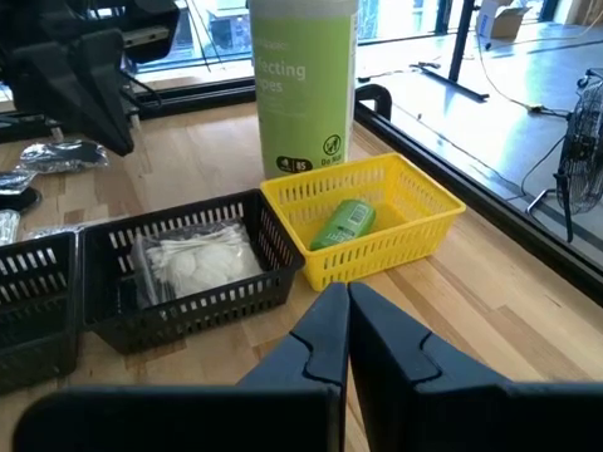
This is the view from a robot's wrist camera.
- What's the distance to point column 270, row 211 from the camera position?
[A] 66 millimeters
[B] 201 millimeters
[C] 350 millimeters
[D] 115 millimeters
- C
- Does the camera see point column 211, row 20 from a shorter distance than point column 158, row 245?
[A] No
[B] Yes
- A
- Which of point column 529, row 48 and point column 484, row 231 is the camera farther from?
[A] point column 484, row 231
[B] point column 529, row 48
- B
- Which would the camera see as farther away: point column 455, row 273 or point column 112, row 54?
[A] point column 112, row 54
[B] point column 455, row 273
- B
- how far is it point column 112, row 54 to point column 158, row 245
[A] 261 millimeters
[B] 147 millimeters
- B
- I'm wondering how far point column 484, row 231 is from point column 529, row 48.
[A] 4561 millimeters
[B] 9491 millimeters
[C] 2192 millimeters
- A
